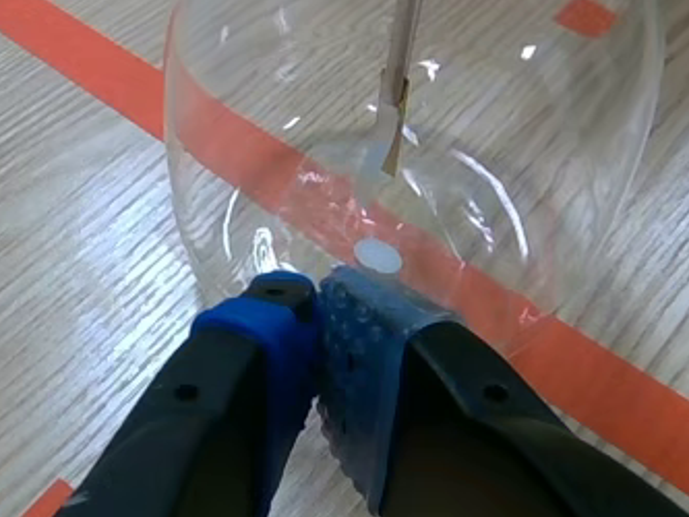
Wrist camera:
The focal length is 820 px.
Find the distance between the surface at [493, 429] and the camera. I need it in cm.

9.9 cm

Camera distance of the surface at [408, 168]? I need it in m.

0.210 m

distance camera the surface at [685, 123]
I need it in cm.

23.3 cm

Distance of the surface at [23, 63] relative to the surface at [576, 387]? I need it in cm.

18.1 cm

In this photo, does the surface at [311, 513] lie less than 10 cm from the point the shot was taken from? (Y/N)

N

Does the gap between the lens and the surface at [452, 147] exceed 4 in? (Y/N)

Y

